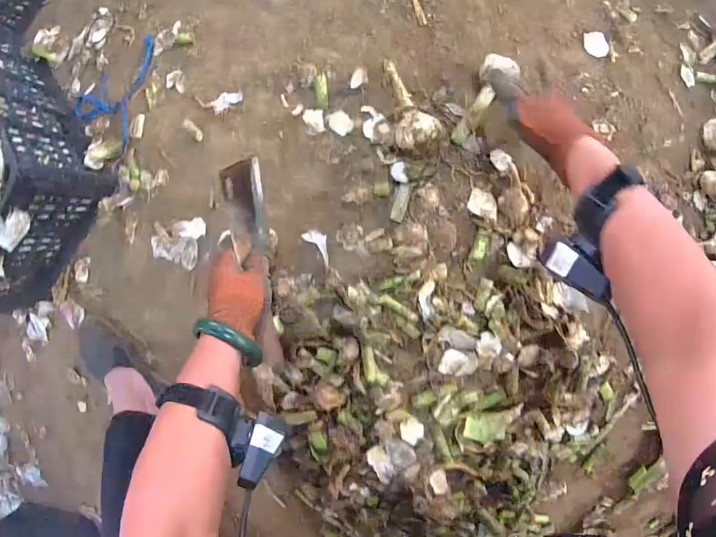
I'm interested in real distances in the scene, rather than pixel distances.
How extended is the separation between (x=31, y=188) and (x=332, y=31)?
44.0 centimetres

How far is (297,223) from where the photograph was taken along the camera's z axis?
48.4 centimetres

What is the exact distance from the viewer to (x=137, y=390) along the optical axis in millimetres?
494

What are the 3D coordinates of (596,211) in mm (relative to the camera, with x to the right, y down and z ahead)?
(184, -43, 277)

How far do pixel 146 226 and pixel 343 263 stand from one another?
298 mm

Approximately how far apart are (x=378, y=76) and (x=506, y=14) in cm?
19.8

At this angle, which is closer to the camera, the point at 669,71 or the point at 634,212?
the point at 634,212

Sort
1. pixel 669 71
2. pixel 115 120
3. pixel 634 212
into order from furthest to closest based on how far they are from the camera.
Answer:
pixel 115 120, pixel 669 71, pixel 634 212

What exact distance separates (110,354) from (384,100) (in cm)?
55.4

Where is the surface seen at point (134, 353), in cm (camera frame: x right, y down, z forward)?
(-34.4, 13.1, 55.5)

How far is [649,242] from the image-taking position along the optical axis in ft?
0.74

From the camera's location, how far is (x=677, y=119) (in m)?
0.42

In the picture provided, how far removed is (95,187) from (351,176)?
379 millimetres

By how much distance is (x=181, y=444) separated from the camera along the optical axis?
266mm

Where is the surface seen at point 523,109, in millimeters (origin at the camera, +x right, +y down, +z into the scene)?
(149, -144, 332)

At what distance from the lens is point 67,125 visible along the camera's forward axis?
51.4 cm

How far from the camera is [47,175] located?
409mm

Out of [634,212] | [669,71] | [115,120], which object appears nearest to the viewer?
[634,212]

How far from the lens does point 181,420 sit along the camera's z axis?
0.923 ft

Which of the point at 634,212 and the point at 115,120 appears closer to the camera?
the point at 634,212

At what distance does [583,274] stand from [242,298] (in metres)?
0.30

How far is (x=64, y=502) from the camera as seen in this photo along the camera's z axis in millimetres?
590
